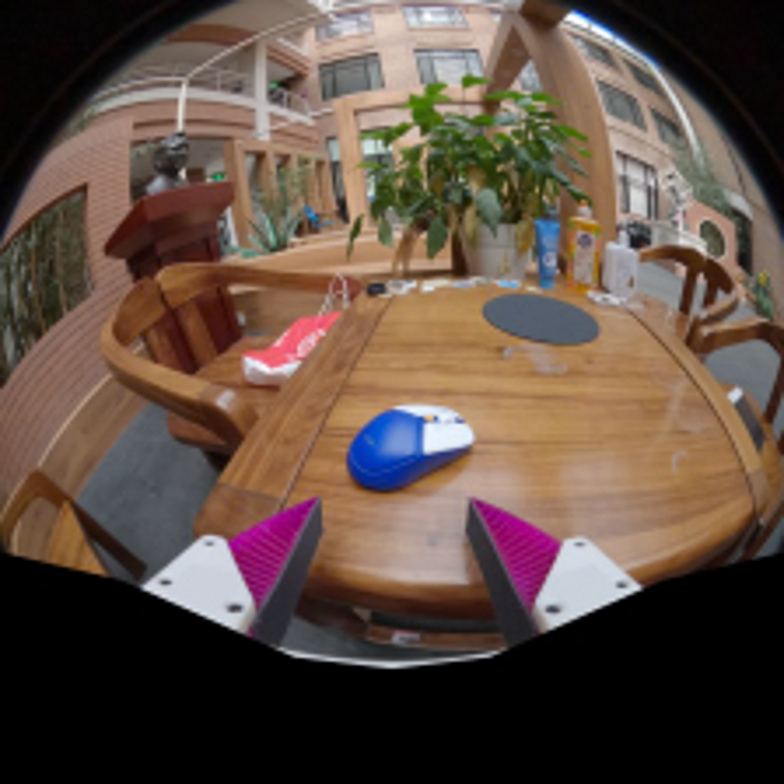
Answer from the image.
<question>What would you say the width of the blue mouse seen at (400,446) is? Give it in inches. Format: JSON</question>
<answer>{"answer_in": 2.2}</answer>
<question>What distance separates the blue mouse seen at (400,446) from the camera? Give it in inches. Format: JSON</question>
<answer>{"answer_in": 9.0}</answer>
